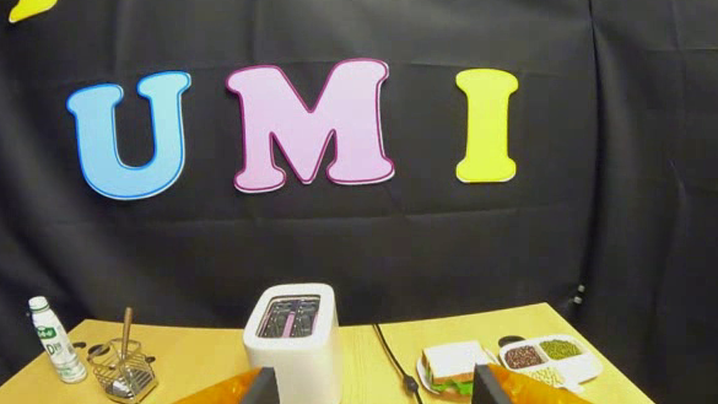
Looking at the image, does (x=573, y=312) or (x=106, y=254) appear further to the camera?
(x=573, y=312)

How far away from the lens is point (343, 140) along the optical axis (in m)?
0.874

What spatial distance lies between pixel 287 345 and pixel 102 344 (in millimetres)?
540

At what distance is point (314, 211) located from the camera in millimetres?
899

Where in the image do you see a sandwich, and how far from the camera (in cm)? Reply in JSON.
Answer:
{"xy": [453, 365], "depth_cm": 56.9}

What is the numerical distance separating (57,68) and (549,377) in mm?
1288

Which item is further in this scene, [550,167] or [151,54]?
[550,167]

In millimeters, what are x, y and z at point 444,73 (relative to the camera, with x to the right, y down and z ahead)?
(201, -345, 876)

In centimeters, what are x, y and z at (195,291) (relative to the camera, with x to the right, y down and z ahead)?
(-40.3, 25.1, 89.8)

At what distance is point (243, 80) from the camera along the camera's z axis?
0.819 m

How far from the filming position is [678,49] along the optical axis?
2.185 feet

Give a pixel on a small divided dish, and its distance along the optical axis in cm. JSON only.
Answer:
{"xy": [549, 357], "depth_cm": 57.4}

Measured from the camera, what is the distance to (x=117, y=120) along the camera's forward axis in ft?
2.614

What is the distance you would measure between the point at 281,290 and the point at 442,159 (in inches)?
19.67

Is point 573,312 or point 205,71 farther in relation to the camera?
point 573,312

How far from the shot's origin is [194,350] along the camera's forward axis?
0.724 meters

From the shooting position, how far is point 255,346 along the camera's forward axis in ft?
1.618

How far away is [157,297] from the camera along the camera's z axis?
884 mm

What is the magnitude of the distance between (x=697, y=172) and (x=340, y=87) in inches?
34.59
